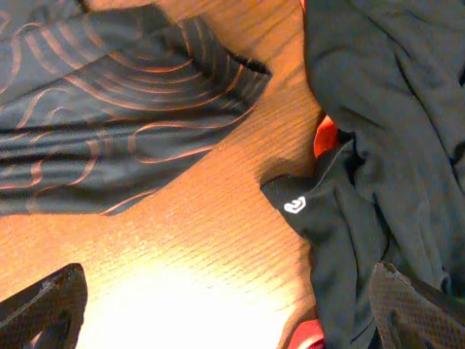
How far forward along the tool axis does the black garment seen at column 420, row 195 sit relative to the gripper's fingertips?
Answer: 0.131 metres in the pointing direction.
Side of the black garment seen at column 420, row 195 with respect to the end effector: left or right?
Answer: Looks like right.
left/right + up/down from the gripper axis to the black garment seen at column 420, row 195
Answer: It's 0.142 metres to the right and 0.039 metres down.
